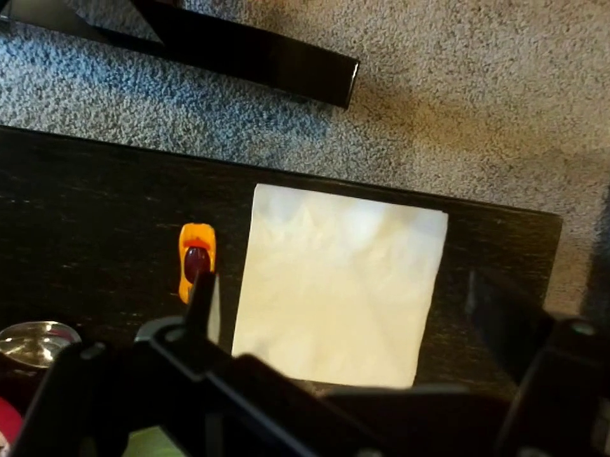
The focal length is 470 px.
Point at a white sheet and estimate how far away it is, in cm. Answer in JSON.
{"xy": [344, 280], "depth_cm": 40.4}
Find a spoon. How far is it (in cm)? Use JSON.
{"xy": [38, 343], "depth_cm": 39.4}
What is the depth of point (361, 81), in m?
0.773
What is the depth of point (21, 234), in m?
0.398
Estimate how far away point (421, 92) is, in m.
0.774
